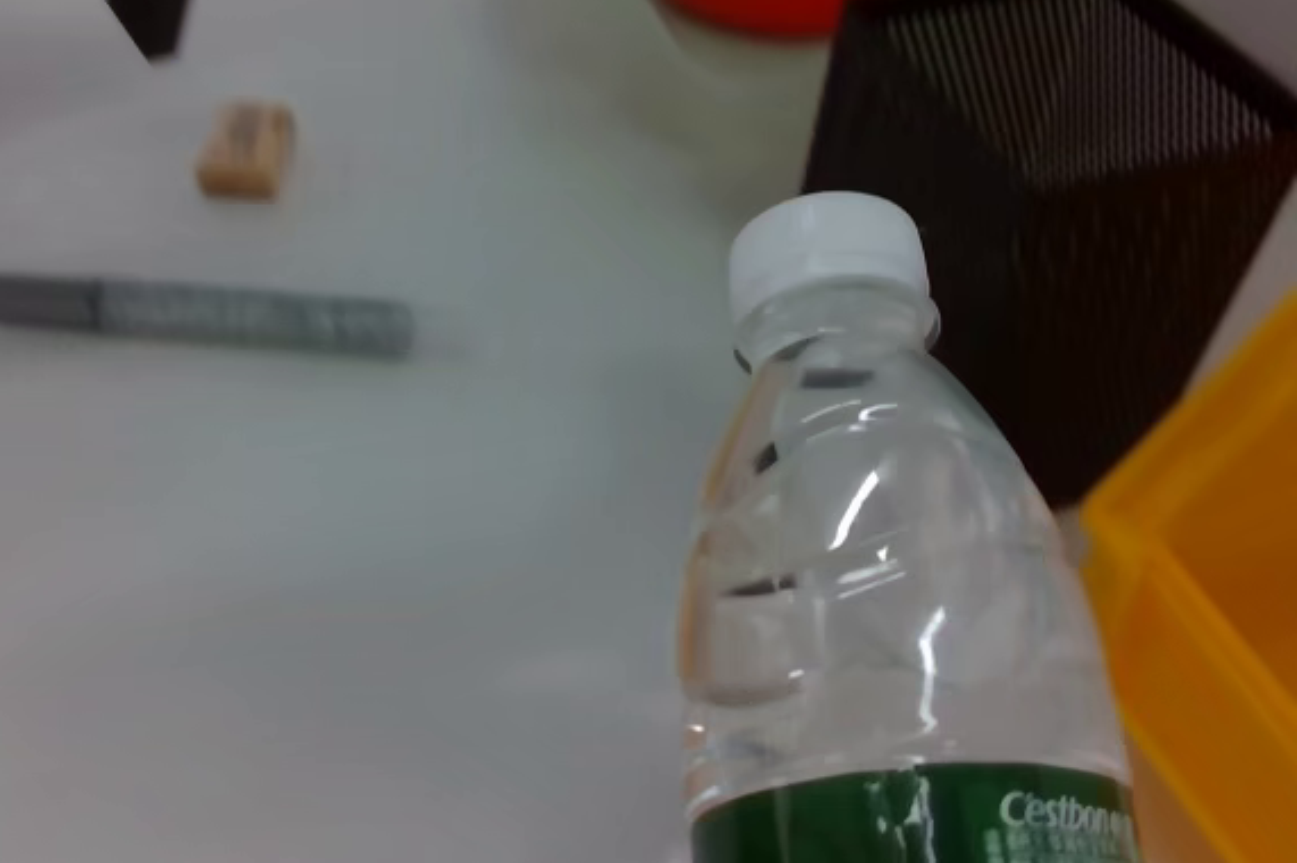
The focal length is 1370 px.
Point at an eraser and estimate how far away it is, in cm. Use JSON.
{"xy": [246, 148], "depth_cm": 40.4}
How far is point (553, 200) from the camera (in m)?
0.42
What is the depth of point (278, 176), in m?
0.41
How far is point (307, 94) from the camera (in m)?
0.45
